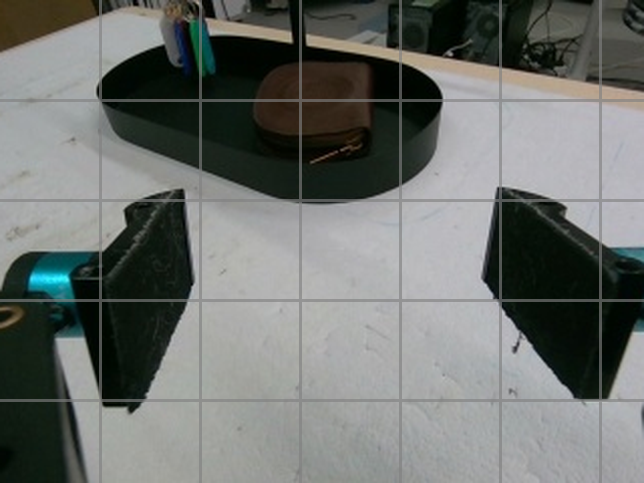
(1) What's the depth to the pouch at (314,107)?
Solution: 297 millimeters
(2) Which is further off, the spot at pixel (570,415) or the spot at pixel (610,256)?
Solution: The spot at pixel (570,415)
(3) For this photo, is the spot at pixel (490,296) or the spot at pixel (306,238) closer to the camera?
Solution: The spot at pixel (490,296)
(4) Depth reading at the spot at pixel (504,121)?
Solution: 321 millimeters
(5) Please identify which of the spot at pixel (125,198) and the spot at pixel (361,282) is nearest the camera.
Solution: The spot at pixel (361,282)
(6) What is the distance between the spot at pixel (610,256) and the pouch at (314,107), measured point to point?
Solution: 243 millimeters
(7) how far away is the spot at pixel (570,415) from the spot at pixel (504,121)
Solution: 221 millimeters
